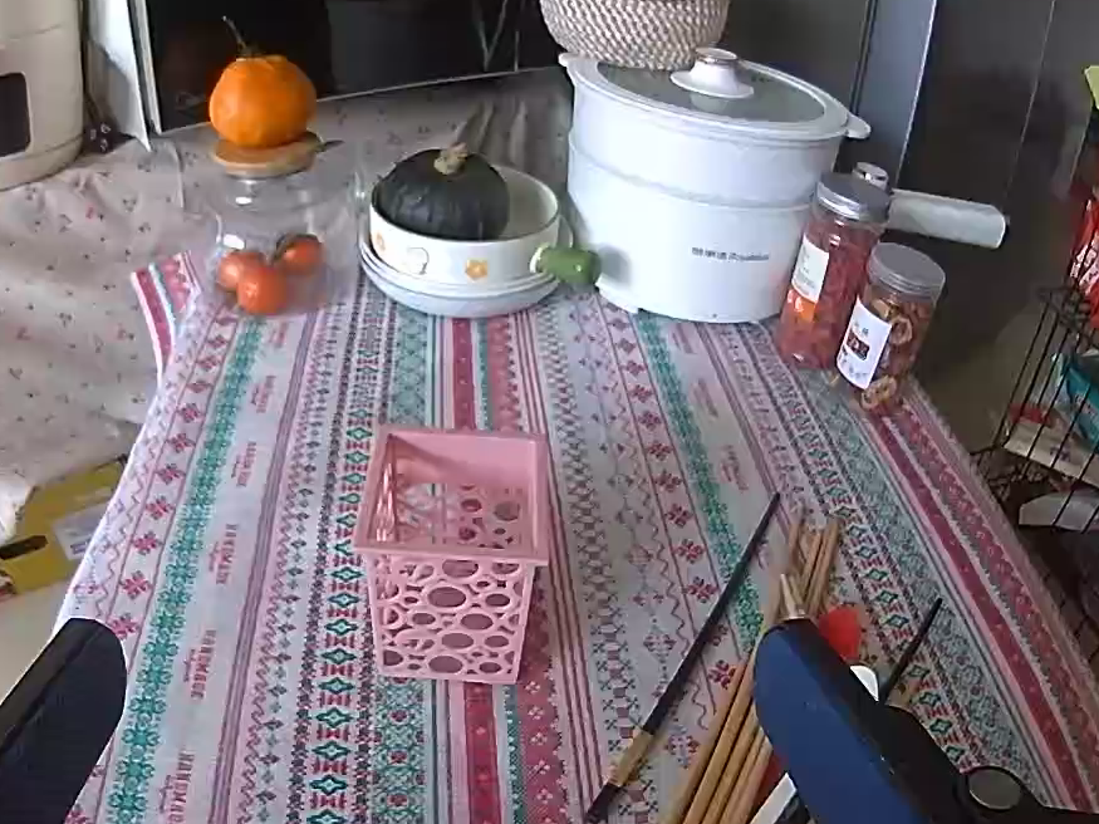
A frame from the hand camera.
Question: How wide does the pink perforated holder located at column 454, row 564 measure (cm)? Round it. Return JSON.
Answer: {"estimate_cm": 7}

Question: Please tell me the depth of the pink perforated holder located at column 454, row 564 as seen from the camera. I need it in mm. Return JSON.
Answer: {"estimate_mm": 306}

